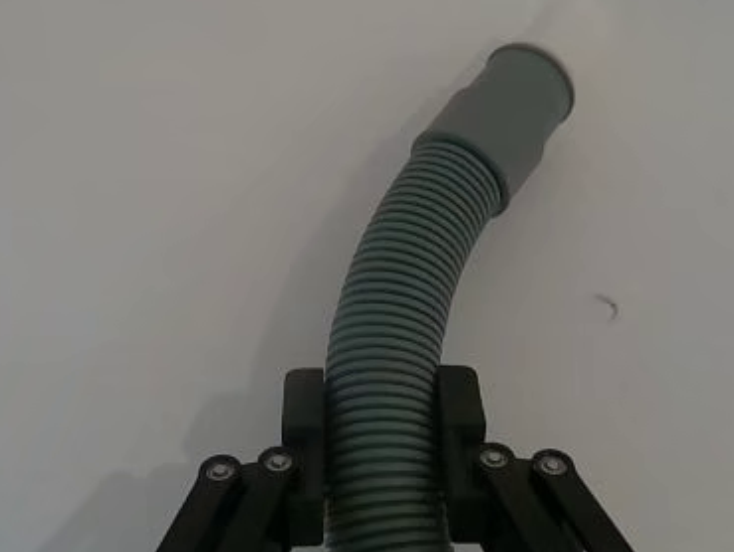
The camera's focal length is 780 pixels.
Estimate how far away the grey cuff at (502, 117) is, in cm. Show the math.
True span ≈ 2.5 cm
Opposite edges: (467, 86), (542, 153)
Span in pixels = √((542 − 467)² + (153 − 86)²) = 101 px
Distance from the camera = focal length × true span / span in pixels = 780 × 2.5 / 101 = 19.3 cm
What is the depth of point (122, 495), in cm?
19.3
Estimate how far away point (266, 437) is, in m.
0.20
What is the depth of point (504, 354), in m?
0.19
